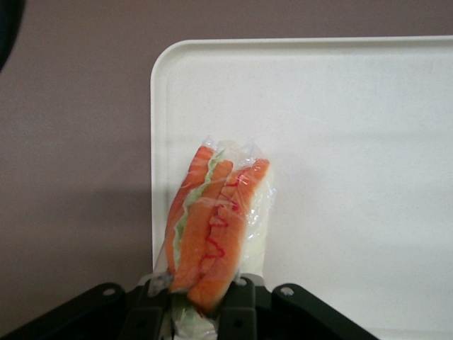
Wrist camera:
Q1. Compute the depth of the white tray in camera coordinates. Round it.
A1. around 0.23 metres

